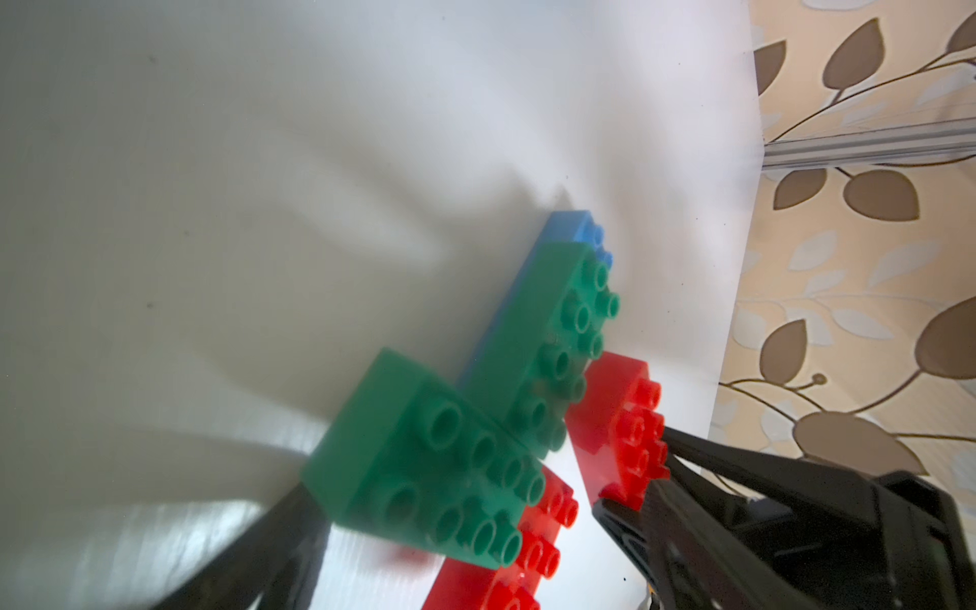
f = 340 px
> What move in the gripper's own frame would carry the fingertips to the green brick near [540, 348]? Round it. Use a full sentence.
The move that takes the tool tip to the green brick near [540, 348], in its own frame, is 1 inch right, 1 inch up and 1 inch forward.
